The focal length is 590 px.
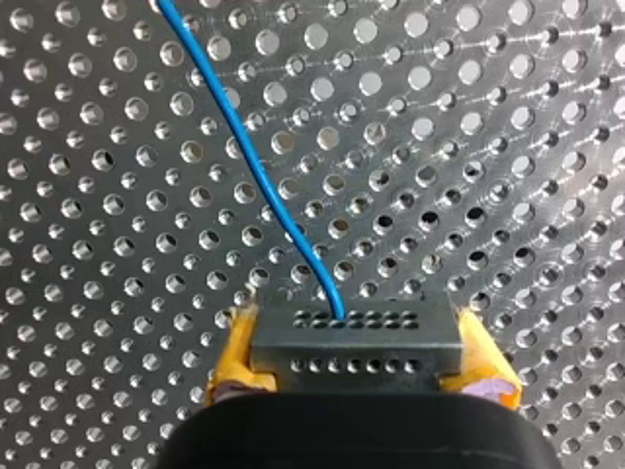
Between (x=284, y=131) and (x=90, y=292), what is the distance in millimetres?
124

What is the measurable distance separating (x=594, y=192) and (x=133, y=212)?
20.2 cm

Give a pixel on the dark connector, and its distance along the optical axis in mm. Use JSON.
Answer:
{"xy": [360, 339], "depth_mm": 131}

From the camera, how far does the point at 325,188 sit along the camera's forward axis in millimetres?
258

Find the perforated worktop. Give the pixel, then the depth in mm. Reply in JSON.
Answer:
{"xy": [594, 147], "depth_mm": 239}

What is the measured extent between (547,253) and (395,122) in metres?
0.089

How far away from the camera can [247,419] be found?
9.1 centimetres

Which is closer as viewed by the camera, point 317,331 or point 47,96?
point 317,331

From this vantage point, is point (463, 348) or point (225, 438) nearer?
point (225, 438)

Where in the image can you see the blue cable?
(250,163)

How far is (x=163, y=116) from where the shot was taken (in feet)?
0.845

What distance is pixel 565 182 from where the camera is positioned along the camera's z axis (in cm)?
24.5

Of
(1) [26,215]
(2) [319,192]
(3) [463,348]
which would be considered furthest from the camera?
(1) [26,215]

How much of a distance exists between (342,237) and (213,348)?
0.086 meters

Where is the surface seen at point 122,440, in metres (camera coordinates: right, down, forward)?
(-0.100, 0.108, 0.314)

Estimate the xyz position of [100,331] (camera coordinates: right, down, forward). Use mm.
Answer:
(-104, 48, 296)

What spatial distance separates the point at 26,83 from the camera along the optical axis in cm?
26.0

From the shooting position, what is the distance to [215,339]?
0.289m

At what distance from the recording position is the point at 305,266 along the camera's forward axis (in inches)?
10.66

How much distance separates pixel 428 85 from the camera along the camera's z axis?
0.786 ft
